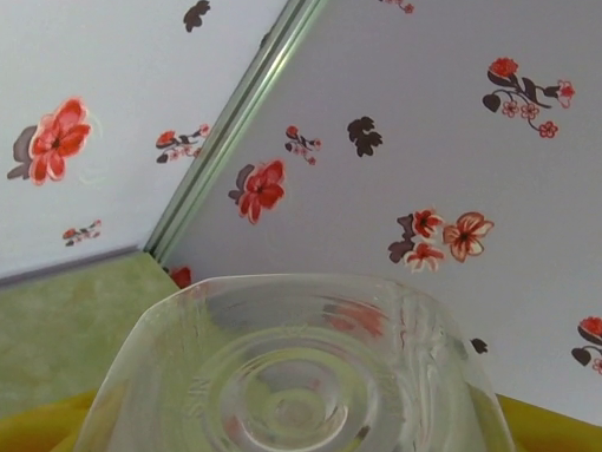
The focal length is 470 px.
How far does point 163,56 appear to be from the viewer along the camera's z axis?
55.5 centimetres

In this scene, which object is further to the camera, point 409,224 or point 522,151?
point 409,224

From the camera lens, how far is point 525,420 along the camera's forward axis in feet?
0.239

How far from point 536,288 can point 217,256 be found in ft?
1.640

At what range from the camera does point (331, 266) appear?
72.5 centimetres

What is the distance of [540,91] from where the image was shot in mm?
573

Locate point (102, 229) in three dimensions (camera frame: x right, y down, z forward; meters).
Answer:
(-0.308, 0.006, 0.705)

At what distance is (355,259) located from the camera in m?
0.707

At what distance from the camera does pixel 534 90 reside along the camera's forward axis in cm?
57.5

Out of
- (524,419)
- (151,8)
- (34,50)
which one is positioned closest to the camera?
(524,419)

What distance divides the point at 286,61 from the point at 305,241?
0.276m

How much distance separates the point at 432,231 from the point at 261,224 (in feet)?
0.902

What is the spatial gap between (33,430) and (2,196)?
1.772 feet

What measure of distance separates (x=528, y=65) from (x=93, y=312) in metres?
0.659

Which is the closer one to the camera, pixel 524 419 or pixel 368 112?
pixel 524 419

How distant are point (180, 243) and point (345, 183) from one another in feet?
1.122

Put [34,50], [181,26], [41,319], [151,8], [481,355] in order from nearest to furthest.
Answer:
1. [34,50]
2. [151,8]
3. [181,26]
4. [41,319]
5. [481,355]

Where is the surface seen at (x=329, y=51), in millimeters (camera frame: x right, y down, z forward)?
(41, -253, 675)

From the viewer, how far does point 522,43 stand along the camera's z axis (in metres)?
0.573

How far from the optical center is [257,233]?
775 millimetres

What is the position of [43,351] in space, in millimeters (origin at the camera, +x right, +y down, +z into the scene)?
(-319, 155, 556)

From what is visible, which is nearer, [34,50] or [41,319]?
[34,50]

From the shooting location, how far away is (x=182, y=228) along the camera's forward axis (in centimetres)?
83.5
